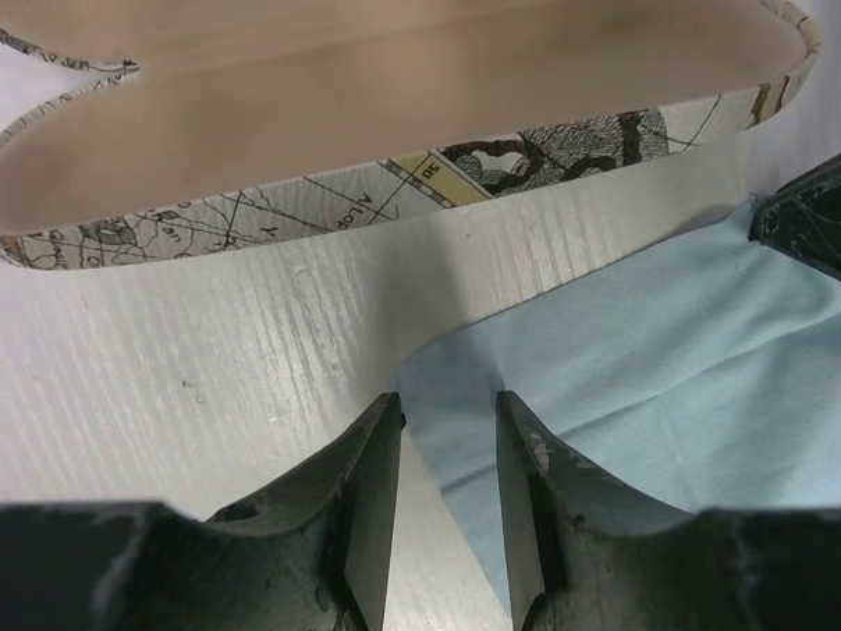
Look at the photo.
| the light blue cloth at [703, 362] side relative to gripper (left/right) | right |
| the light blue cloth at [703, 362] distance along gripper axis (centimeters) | 1 |
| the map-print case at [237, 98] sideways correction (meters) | 0.05 to the left |
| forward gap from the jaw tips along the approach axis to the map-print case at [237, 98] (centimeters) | 4 |
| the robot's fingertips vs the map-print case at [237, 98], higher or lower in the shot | lower |
